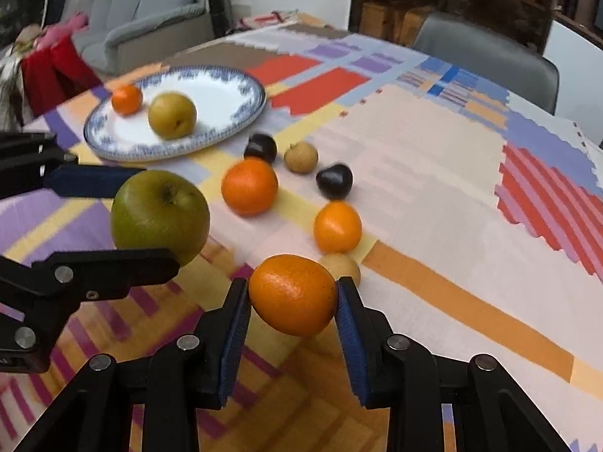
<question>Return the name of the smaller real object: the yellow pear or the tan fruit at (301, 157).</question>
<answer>tan fruit</answer>
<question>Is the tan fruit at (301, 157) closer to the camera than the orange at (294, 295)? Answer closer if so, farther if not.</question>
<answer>farther</answer>
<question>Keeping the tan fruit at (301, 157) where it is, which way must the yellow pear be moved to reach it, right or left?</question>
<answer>right</answer>
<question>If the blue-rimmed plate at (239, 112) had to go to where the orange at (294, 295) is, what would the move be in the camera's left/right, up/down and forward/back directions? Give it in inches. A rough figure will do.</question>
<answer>2 right, 5 down, 8 back</answer>
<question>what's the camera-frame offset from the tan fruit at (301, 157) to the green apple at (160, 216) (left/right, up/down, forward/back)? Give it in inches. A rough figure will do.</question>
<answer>2 left, 2 down, 5 back</answer>
